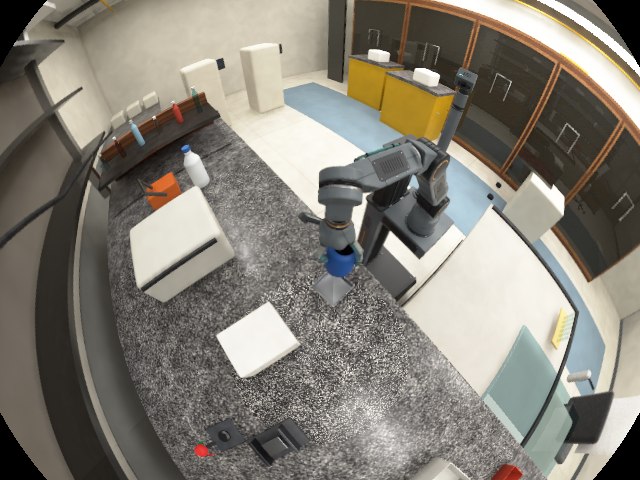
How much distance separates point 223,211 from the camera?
1141mm

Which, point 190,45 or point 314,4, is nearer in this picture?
point 190,45

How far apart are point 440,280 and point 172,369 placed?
1382 millimetres

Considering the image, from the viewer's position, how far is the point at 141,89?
107.00 inches

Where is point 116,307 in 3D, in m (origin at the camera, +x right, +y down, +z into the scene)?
(-1.147, 0.380, 0.813)

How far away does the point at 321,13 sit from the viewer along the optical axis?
140.96 inches

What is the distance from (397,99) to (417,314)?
10.553 ft

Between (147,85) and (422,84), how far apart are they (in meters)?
5.20

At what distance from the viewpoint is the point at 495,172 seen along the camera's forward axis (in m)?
2.78

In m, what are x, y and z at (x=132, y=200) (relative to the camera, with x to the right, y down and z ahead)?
(-1.406, -0.296, 1.201)

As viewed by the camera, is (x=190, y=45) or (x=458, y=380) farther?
(x=190, y=45)

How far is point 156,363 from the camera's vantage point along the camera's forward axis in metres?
0.70

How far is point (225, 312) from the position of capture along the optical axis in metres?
0.85

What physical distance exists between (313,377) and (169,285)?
0.72 m

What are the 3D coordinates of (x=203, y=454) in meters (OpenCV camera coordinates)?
(-0.361, 0.664, 0.371)

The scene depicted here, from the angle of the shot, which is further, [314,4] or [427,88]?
[314,4]

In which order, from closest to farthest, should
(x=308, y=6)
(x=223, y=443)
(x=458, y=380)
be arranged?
(x=223, y=443), (x=458, y=380), (x=308, y=6)

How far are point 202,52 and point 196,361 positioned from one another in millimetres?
5503

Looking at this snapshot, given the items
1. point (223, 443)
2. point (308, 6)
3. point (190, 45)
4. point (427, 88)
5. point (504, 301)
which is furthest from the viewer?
point (308, 6)

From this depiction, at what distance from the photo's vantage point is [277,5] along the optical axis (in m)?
2.93

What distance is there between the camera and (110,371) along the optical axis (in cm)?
78.3

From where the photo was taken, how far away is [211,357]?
74.6cm

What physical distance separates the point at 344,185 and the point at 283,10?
6.13 metres
